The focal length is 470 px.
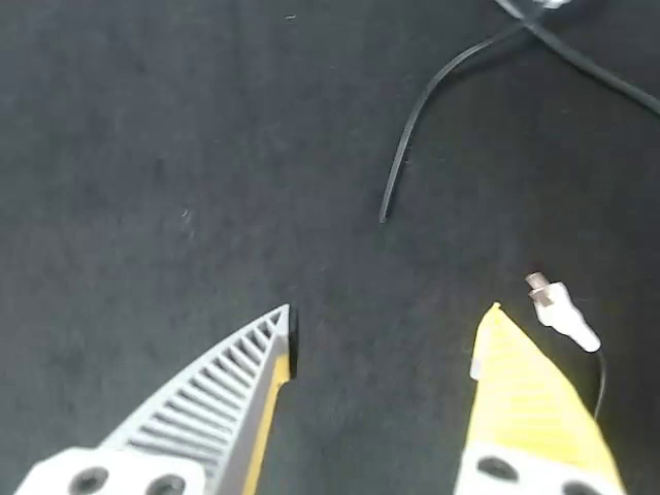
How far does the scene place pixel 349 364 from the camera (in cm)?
25.9

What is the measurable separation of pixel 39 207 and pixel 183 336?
103 millimetres

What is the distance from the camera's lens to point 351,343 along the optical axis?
25.7 cm

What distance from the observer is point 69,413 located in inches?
10.93

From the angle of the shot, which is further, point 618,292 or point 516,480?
point 618,292

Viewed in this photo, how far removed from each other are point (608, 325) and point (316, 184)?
16.9cm

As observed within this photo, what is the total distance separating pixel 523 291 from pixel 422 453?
0.11 m

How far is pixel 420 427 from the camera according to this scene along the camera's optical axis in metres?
0.26

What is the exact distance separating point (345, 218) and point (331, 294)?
42 mm

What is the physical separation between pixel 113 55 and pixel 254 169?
89 millimetres

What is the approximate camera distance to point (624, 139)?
0.23 metres

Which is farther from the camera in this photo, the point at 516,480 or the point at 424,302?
the point at 424,302

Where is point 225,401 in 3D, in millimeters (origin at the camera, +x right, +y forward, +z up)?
(-18, 92, -31)

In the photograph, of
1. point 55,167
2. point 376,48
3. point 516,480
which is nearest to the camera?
point 516,480

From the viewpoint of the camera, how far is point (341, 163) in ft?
0.78

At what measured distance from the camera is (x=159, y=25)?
0.759 ft

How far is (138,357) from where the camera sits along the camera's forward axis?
26.7 cm

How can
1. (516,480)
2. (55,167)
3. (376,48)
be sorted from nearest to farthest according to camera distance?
(516,480), (376,48), (55,167)

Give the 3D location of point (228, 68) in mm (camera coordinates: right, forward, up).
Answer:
(-45, 233, 86)

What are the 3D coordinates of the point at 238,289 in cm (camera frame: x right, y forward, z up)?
(-4.3, 25.5, -2.5)

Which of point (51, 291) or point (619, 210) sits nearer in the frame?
point (619, 210)

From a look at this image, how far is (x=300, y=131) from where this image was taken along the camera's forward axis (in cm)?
23.7
